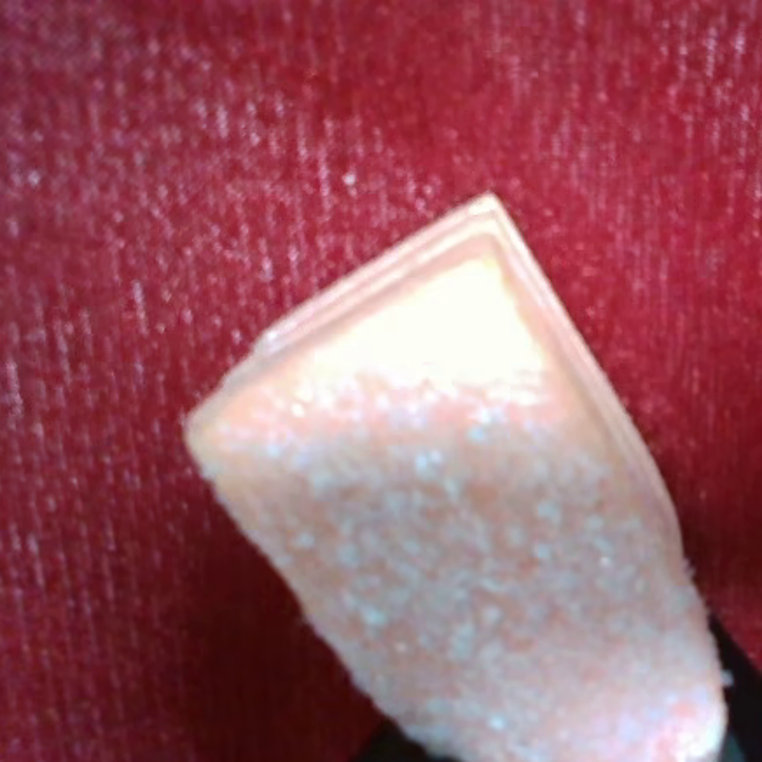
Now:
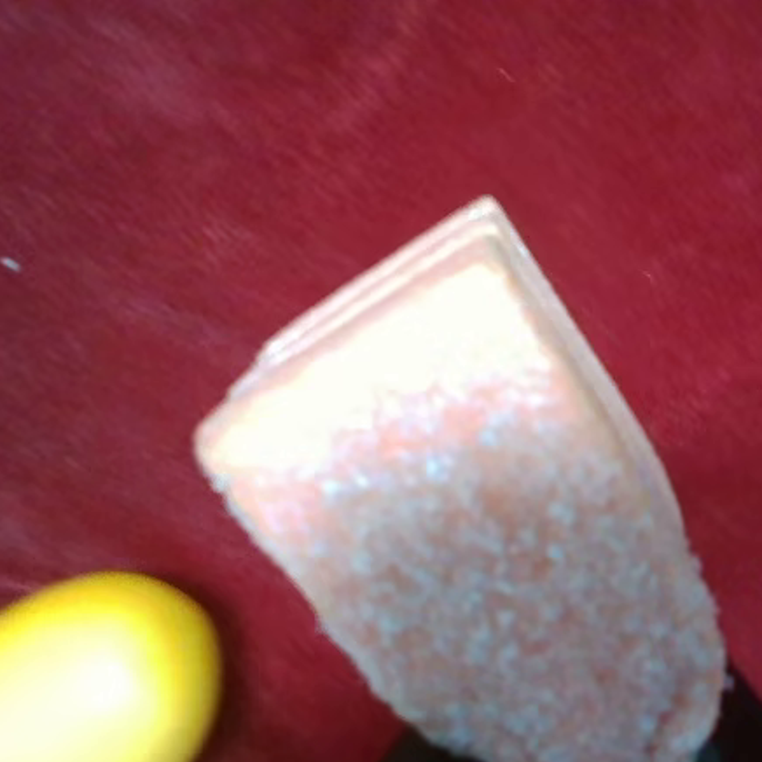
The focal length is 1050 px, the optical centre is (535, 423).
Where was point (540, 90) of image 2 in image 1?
out of view
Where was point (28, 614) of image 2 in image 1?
out of view
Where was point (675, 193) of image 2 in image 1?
out of view
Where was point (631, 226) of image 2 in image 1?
out of view
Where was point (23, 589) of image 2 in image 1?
out of view
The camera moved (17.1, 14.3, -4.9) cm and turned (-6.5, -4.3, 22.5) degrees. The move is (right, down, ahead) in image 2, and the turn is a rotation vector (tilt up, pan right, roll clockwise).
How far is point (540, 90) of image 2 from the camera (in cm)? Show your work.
Same point in image 1: out of view, so can't triangulate
Depth by eye ~ 22.1 cm
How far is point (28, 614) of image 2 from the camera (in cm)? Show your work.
Same point in image 1: out of view, so can't triangulate
Depth by eye ~ 21.5 cm
